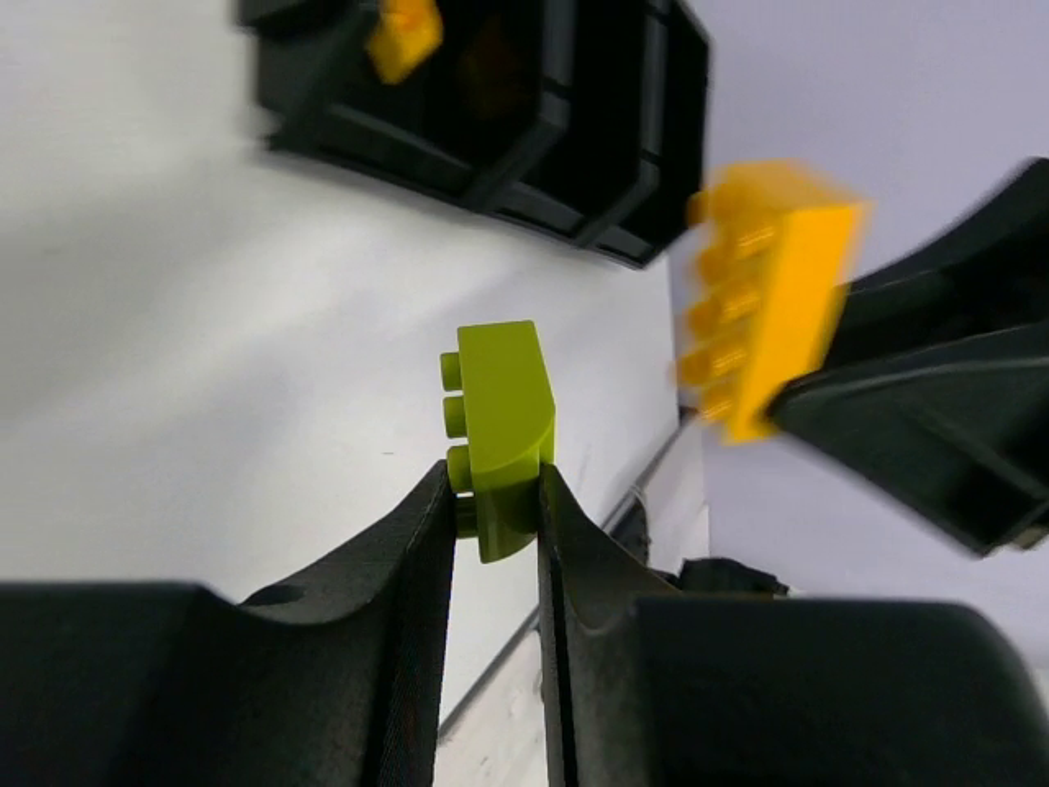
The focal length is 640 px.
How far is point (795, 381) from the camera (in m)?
0.157
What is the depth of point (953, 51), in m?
0.512
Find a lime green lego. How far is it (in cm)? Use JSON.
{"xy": [504, 418], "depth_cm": 13.8}
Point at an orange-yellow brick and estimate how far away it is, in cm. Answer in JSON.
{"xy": [784, 225], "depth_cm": 13.1}
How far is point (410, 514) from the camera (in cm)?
10.9
